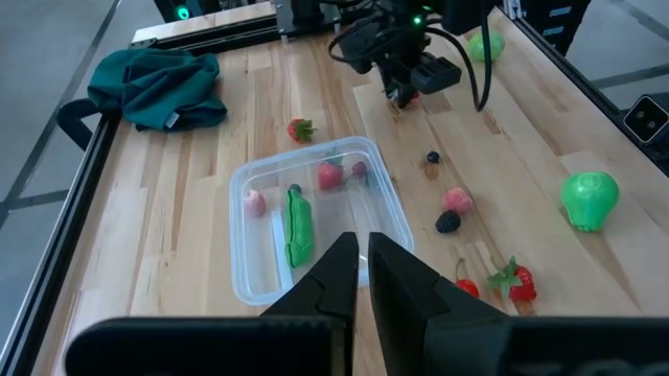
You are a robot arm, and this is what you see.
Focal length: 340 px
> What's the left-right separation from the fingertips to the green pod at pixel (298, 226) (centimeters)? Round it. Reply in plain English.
Lining my fingers up with the green pod at pixel (298, 226) takes a sideways move of 6 centimeters to the left.
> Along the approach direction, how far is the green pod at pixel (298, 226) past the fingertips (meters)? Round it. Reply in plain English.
For the fingertips to be even with the green pod at pixel (298, 226), the arm must advance 0.26 meters.
